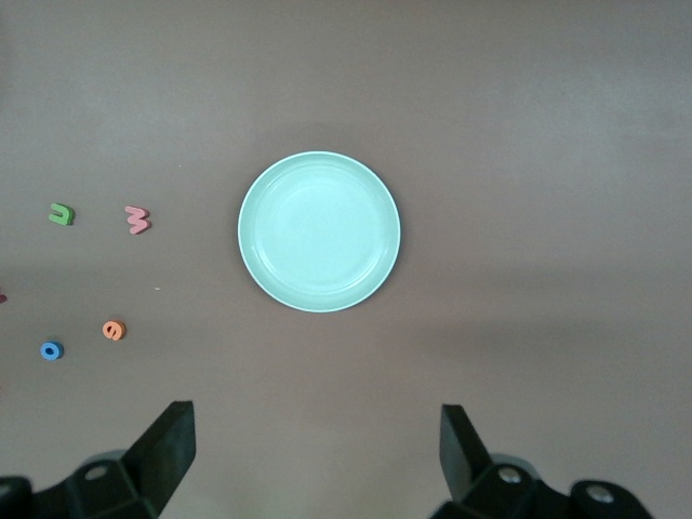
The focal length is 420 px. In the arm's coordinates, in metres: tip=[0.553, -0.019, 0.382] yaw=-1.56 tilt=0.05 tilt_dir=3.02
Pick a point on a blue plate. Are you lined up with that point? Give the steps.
Blue plate: at (318, 222)
Where the gripper would land: (339, 258)
Gap right in the picture ≈ -0.026 m
Gap up in the picture ≈ 0.046 m
Picture right, in the arm's axes = (cos(yaw), sin(yaw)) = (cos(-1.56), sin(-1.56)) = (0.011, -1.000)
Picture up, in the arm's axes = (-sin(yaw), cos(yaw)) = (1.000, 0.011)
Move = gap right * picture right + gap up * picture up = -0.026 * (0.011, -1.000) + 0.046 * (1.000, 0.011) = (0.046, 0.027) m
Target = tip + move = (0.553, -0.019) + (0.046, 0.027) = (0.599, 0.008) m
Distance to move = sqrt(0.046^2 + 0.027^2) = 0.053 m
Lined up (within 0.02 m)? 0.053 >= 0.02, so no
